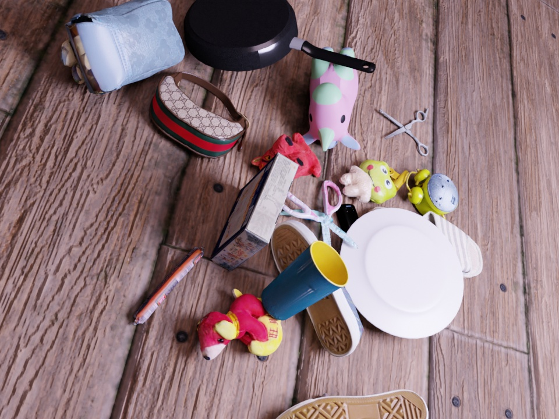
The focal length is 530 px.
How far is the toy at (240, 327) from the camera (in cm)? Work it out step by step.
Edge pixels: (197, 327), (282, 327)
True size across the view ≈ 12.5 cm
Apparent size = 282 − 197 = 85 px
Distance = focal length × true size / apparent size = 530 × 12.5 / 85 = 77.9 cm
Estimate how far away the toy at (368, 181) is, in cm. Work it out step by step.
Edge pixels: (339, 181), (393, 181)
True size across the view ≈ 10.3 cm
Apparent size = 393 − 339 = 54 px
Distance = focal length × true size / apparent size = 530 × 10.3 / 54 = 101.1 cm
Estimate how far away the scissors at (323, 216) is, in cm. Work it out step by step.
Edge pixels: (287, 194), (356, 247)
True size across the view ≈ 15.2 cm
Apparent size = √((356 − 287)² + (247 − 194)²) = 87 px
Distance = focal length × true size / apparent size = 530 × 15.2 / 87 = 92.6 cm
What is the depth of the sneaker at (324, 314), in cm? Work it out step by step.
Edge pixels: (279, 223), (352, 352)
True size across the view ≈ 24.1 cm
Apparent size = √((352 − 279)² + (352 − 223)²) = 148 px
Distance = focal length × true size / apparent size = 530 × 24.1 / 148 = 86.3 cm
